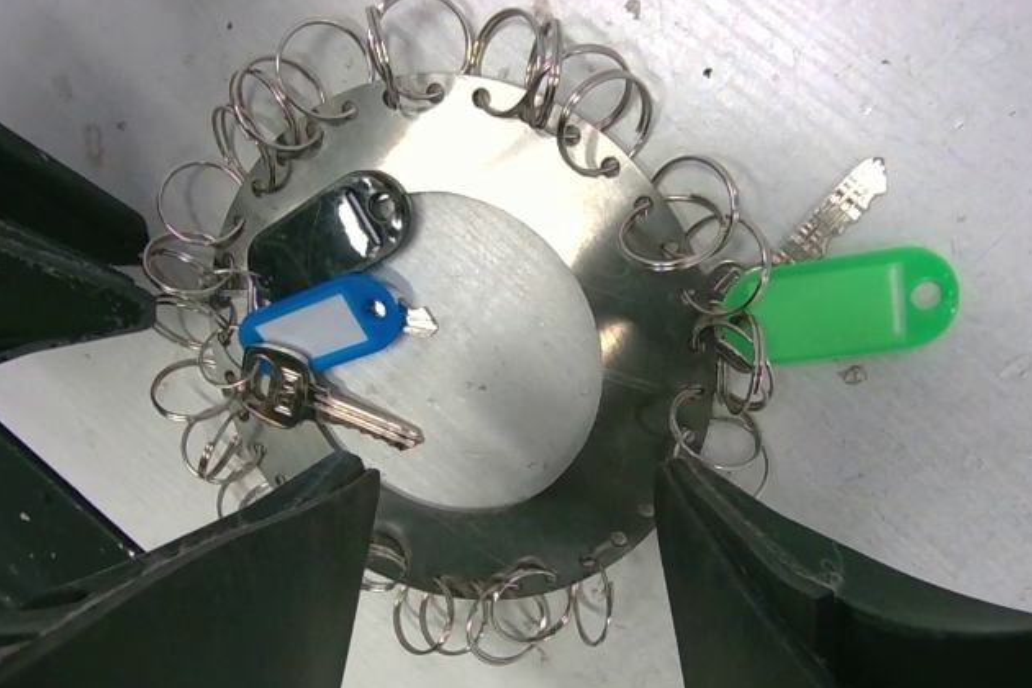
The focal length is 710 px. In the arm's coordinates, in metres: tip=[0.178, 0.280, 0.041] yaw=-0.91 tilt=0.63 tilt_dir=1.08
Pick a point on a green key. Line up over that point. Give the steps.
Green key: pixel (855, 305)
Spot straight below the gripper: (554, 409)
Error right in the picture ≈ 0.067 m
Error up in the picture ≈ 0.033 m
Picture right, in the arm's axes = (cos(yaw), sin(yaw)) = (cos(-0.91), sin(-0.91)) = (0.614, -0.790)
Picture up, in the arm's axes = (-sin(yaw), cos(yaw)) = (0.790, 0.614)
Move = error right · picture right + error up · picture up = 0.067 · (0.614, -0.790) + 0.033 · (0.790, 0.614) = (0.067, -0.033) m
New position = tip + move = (0.178, 0.280) + (0.067, -0.033) = (0.245, 0.247) m
Distance to move = √(0.067² + (-0.033)²) = 0.075 m
Lined up before the move (within 0.02 m)? 0.075 ≥ 0.02, so no
